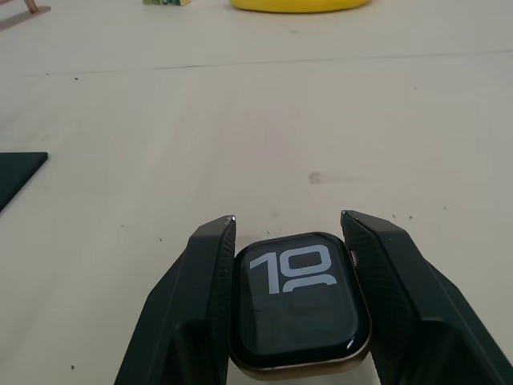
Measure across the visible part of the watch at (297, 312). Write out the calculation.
True span ≈ 3.7 cm
Endpoints: (286, 236), (305, 367)
Span in pixels = √((305 − 286)² + (367 − 236)²) = 132 px
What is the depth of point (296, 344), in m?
0.072
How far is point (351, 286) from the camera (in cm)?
8.0
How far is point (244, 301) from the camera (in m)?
0.083
